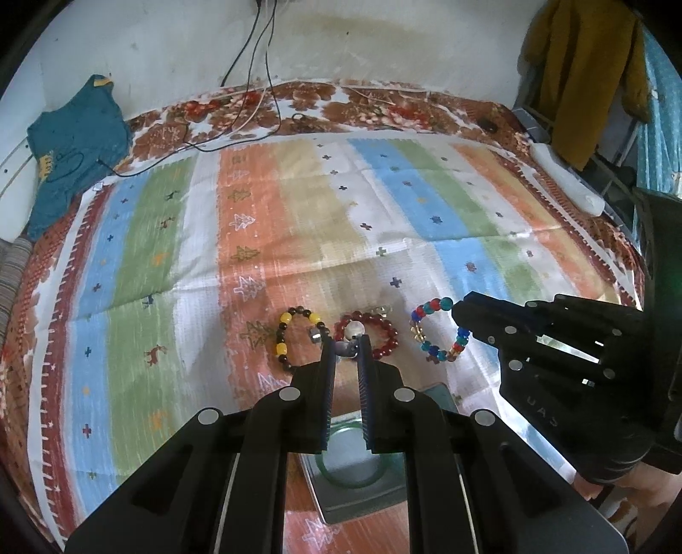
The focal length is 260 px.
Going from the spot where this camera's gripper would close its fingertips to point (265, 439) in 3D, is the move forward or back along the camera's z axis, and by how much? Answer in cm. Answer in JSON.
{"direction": "back", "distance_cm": 7.4}

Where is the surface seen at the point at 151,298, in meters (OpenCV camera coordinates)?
(-0.264, 0.023, 0.284)

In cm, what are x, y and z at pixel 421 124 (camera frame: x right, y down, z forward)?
(25.2, -52.2, 73.7)

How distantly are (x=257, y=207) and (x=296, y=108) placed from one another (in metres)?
0.474

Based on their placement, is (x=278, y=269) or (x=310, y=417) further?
(x=278, y=269)

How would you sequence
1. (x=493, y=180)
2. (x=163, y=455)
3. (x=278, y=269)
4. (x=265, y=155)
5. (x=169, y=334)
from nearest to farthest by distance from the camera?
(x=163, y=455)
(x=169, y=334)
(x=278, y=269)
(x=265, y=155)
(x=493, y=180)

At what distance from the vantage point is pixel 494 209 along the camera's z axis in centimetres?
51.3

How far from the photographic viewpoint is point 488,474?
4.3cm

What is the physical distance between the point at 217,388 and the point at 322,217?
296 millimetres

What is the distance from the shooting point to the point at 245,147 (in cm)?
52.7

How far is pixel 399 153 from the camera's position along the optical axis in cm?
59.6

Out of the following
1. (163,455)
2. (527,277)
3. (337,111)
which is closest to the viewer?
(163,455)

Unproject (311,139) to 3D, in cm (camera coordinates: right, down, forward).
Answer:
(-8.4, -34.8, 57.6)

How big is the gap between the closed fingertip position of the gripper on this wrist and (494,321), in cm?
8.6

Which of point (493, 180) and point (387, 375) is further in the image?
point (493, 180)

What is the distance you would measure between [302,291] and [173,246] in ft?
0.736

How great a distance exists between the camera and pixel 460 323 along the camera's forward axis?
158 millimetres

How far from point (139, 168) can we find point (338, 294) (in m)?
0.611

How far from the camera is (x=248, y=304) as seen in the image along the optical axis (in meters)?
0.308

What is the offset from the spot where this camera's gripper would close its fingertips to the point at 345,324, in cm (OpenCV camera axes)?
(-0.1, 1.7, 18.1)

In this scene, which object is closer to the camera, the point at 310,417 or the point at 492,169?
the point at 310,417

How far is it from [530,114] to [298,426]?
1498 mm

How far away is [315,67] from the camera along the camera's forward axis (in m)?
0.695

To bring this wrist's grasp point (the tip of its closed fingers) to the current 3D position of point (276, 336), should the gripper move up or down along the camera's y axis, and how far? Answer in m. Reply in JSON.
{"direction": "down", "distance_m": 0.029}

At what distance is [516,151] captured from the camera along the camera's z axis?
79.8cm

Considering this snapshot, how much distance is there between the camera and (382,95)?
2.479 feet

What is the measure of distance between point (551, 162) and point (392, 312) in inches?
39.13
